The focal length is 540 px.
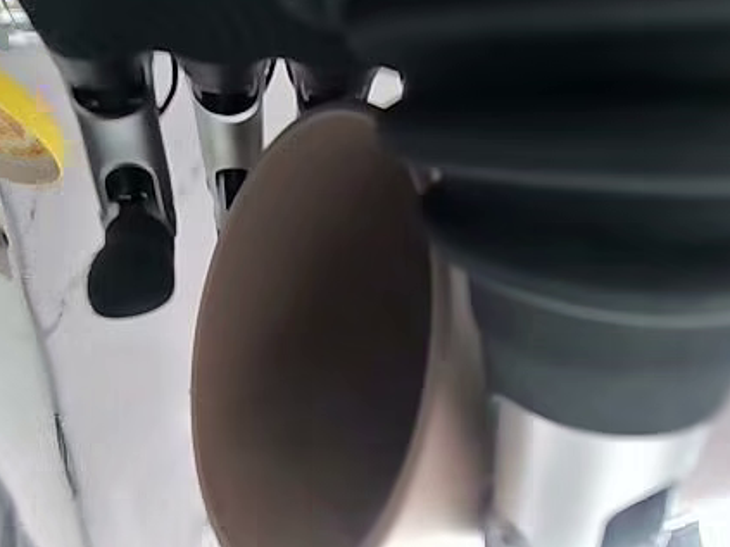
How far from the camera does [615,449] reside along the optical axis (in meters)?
0.065

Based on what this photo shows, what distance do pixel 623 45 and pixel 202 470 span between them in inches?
4.38

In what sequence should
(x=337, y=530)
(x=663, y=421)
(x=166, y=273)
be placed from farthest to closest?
1. (x=166, y=273)
2. (x=337, y=530)
3. (x=663, y=421)

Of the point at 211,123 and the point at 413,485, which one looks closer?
the point at 413,485

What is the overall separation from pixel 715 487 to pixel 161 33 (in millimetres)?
142

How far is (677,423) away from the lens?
64 mm

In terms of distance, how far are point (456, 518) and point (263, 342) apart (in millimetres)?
76

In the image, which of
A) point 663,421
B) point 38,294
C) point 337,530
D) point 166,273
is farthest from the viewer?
point 38,294

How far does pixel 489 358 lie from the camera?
70 millimetres

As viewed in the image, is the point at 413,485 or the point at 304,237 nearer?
the point at 413,485

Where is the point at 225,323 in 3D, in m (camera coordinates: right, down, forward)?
(-0.037, 0.013, 0.135)

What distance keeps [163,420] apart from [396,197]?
71.3 cm

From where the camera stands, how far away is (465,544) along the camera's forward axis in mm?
83

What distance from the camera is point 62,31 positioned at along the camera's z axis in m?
0.082

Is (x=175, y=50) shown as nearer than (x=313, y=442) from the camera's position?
Yes

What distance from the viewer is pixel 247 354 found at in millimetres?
138

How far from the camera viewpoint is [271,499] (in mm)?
114

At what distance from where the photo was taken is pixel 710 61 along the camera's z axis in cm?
5.1

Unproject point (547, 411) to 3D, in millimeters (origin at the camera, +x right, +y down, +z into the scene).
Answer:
(22, 17, 65)

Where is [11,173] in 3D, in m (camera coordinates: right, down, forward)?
(-0.333, -0.094, 0.492)

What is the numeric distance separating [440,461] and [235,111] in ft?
0.337

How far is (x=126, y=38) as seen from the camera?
0.269ft

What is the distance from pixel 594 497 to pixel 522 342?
0.080 feet
